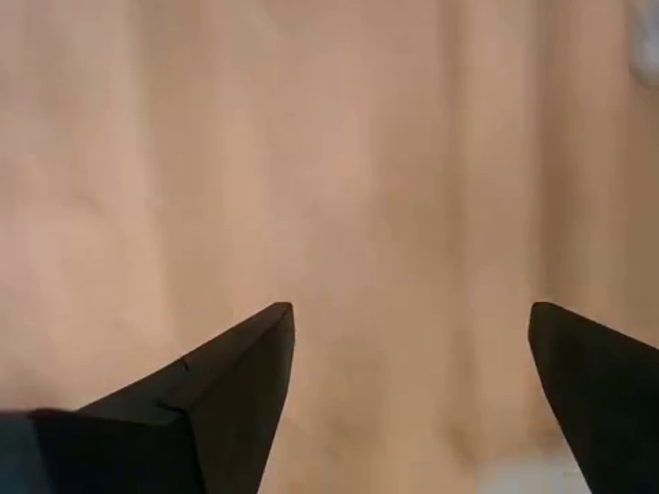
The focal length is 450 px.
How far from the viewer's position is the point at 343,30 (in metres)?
0.25

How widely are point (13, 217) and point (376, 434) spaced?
0.942ft

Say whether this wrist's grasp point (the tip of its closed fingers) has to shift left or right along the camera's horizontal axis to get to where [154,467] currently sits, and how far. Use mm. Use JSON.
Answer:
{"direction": "left", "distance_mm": 40}

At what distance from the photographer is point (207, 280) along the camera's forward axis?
11.73 inches

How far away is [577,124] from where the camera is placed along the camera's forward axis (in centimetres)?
23.4

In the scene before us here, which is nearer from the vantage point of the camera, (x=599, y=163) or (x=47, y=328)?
(x=599, y=163)

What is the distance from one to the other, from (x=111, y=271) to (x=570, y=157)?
0.30 metres

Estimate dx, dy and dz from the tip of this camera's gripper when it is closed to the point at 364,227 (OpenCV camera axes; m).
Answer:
(0.002, -0.032, 0.161)

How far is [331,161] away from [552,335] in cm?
19.6

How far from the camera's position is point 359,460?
297 millimetres

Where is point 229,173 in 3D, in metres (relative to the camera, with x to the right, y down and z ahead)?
(-0.061, -0.045, 0.282)

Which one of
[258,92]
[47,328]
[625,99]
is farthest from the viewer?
[47,328]

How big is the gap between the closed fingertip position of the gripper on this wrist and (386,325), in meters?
0.17

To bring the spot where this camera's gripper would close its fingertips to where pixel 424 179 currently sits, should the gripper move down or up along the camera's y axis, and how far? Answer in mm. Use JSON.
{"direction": "up", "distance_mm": 60}

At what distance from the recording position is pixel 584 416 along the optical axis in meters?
0.08

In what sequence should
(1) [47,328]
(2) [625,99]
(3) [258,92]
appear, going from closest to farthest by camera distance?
(2) [625,99]
(3) [258,92]
(1) [47,328]

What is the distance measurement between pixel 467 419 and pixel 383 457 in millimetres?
62

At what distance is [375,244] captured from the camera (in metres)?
0.27

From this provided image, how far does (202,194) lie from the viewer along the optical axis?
289mm

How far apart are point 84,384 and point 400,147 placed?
0.913ft

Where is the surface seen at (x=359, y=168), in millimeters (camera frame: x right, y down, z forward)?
(18, -47, 264)

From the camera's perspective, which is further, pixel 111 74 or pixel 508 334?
pixel 111 74

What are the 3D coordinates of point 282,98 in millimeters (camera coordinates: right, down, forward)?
(-27, -88, 268)

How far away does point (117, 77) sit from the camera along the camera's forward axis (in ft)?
0.94

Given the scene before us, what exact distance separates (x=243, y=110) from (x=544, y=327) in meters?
0.23

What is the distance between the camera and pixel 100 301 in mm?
318

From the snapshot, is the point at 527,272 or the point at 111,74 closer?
the point at 527,272
